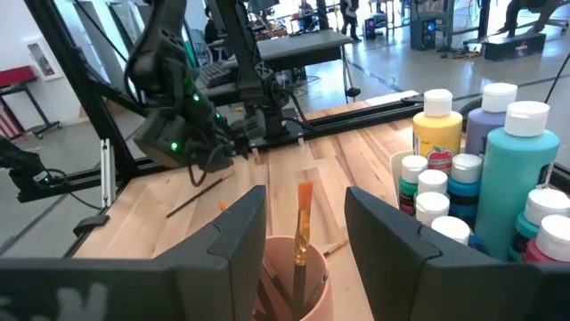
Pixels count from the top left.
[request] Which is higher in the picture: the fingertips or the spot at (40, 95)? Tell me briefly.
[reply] The spot at (40, 95) is higher in the picture.
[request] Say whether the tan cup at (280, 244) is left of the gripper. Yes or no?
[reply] Yes
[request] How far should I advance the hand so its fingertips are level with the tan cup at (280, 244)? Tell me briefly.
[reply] The gripper's remaining advance to be level with the tan cup at (280, 244) is 8.9 cm.
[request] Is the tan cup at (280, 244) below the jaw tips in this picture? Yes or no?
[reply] Yes.
